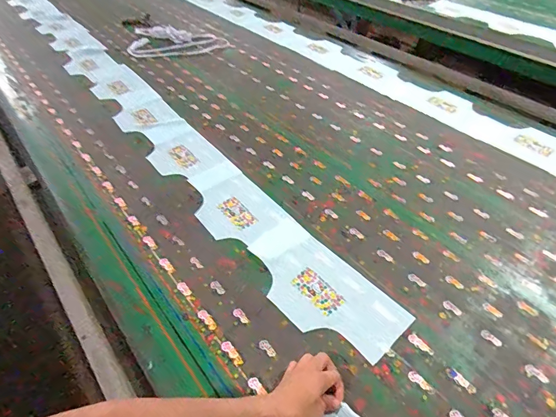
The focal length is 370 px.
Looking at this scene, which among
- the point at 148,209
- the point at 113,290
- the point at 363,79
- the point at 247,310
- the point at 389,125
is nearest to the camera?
the point at 247,310

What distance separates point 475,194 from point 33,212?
41.96 inches

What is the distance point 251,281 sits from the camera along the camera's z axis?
2.359 feet

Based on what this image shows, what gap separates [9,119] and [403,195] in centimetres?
117.1

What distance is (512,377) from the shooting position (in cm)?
58.9

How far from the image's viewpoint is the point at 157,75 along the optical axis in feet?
4.44

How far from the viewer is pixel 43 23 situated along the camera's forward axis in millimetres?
1788

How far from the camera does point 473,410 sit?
0.56 metres

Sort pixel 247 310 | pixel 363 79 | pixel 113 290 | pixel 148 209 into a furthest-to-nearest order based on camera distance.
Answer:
pixel 363 79, pixel 148 209, pixel 113 290, pixel 247 310

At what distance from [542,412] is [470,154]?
24.47 inches

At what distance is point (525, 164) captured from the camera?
94.4cm

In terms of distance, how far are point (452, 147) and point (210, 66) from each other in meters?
0.89

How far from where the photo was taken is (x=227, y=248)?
2.558ft

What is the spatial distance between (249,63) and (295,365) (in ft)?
3.72

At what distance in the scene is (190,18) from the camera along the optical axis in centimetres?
193.6

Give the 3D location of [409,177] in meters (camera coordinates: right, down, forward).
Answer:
(0.328, -0.077, 0.923)

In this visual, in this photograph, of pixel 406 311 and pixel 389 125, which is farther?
pixel 389 125

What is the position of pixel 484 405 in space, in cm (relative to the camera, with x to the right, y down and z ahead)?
(31.2, 29.8, 56.0)

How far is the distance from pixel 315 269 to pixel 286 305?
0.330ft

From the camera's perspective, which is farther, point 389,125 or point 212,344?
point 389,125

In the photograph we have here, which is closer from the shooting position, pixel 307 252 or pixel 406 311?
pixel 406 311

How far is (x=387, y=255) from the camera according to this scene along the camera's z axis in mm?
760

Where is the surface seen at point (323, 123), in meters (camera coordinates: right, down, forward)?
(0.133, -0.249, 1.089)
